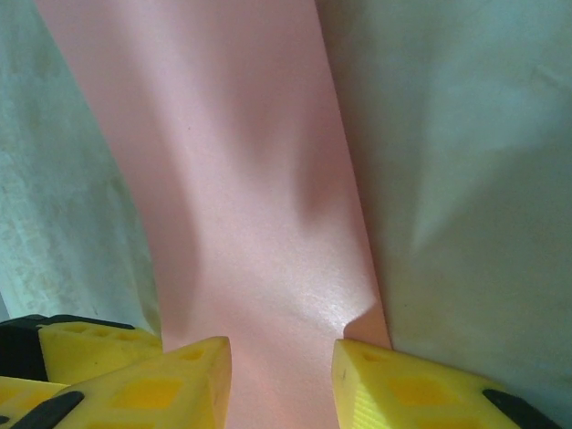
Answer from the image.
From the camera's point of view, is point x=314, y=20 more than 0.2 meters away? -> no
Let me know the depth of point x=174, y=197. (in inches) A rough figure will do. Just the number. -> 5
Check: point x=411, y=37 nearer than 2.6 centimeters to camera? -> no
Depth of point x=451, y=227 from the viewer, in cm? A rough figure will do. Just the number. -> 6
